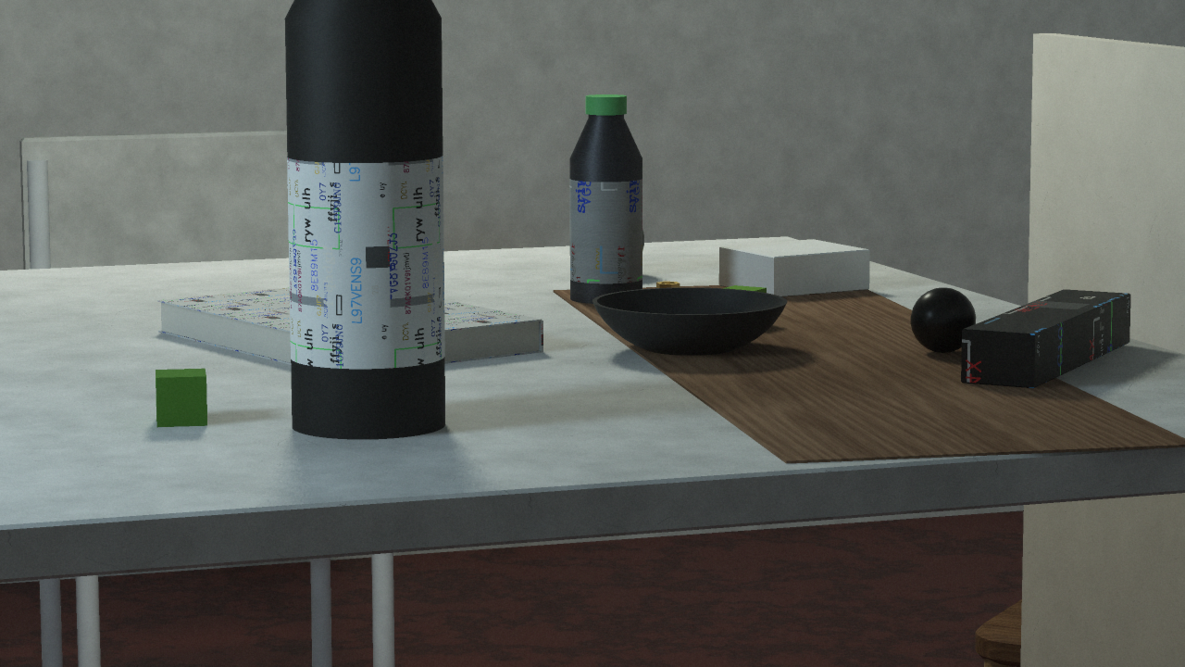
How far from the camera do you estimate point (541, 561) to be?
5.274 meters

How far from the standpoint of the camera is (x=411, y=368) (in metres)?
1.674

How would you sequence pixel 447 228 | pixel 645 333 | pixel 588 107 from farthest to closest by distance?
pixel 447 228, pixel 588 107, pixel 645 333

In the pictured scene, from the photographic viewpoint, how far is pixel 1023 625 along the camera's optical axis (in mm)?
2744

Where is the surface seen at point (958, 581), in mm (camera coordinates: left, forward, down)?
(-628, 5123, 425)

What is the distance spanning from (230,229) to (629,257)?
78.81 inches

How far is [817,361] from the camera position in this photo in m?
1.925

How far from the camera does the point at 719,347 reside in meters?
1.942

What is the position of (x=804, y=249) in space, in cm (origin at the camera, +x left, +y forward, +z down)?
(-16.0, 225.3, -6.3)

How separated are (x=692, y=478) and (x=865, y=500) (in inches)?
3.94

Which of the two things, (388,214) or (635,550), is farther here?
(635,550)

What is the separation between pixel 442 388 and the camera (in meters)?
1.700

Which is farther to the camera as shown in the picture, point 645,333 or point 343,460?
point 645,333

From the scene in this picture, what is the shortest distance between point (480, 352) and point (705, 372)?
6.25 inches

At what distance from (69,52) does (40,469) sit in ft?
11.574

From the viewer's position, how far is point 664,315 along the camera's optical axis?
1915mm

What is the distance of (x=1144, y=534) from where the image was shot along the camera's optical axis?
2519 mm

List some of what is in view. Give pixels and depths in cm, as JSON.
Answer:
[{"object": "ball", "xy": [941, 319], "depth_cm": 193.7}, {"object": "block", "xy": [181, 397], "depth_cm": 170.8}]
